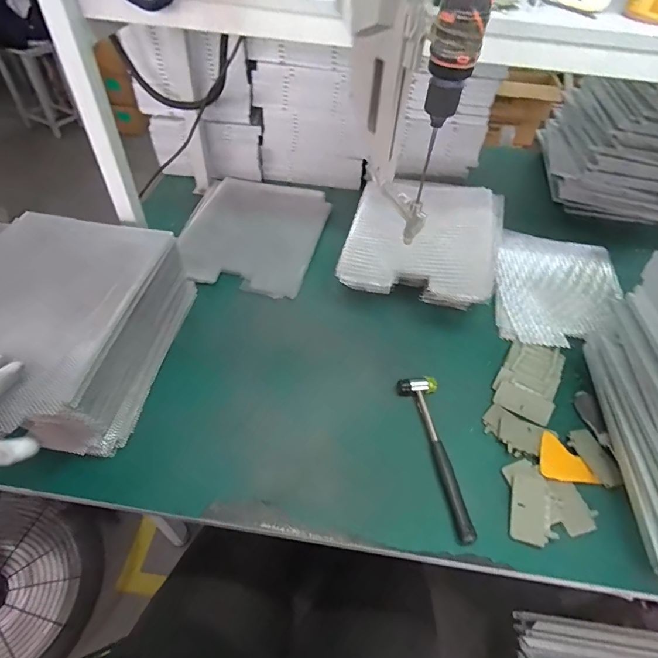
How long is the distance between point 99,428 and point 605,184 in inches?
45.52

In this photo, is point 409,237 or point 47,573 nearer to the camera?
point 409,237

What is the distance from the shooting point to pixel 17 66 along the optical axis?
6.792 ft

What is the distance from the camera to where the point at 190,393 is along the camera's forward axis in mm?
650

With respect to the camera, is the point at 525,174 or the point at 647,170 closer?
the point at 647,170

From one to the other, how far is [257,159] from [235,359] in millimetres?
562

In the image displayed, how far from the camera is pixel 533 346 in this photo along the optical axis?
27.90 inches

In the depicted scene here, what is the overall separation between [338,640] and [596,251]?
3.049 ft

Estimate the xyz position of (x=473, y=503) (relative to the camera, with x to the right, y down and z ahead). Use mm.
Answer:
(237, 287, 675)

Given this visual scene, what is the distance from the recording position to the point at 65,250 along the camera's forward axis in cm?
63.0

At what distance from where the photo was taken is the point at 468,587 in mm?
1081

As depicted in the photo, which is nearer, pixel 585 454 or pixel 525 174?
pixel 585 454

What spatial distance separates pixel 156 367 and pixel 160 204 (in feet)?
1.568

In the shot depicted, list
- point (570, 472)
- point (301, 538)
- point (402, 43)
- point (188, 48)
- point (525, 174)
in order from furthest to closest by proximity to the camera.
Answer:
point (525, 174) → point (188, 48) → point (570, 472) → point (301, 538) → point (402, 43)

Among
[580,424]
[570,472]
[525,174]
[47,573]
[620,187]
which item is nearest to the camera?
[570,472]

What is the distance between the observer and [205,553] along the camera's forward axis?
68.4 centimetres

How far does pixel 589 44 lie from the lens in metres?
0.486

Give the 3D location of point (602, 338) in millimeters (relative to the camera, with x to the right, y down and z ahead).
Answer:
(423, 14, 635)

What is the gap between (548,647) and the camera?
593mm

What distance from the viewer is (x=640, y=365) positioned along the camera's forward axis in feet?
1.831

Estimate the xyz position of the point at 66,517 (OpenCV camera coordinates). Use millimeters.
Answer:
(-589, 423, 921)

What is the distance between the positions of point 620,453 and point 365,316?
436 mm

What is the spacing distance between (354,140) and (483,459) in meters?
0.771
